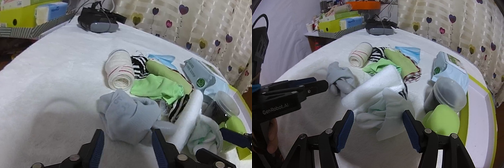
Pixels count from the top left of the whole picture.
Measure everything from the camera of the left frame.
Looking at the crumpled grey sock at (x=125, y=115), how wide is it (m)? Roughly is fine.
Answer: 0.05 m or so.
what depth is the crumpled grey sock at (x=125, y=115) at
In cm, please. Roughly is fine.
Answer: Somewhere near 14 cm.
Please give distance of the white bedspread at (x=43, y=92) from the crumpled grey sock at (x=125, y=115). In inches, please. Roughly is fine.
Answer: Roughly 5 in.
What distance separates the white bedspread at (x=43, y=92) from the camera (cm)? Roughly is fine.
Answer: Roughly 17 cm from the viewpoint.
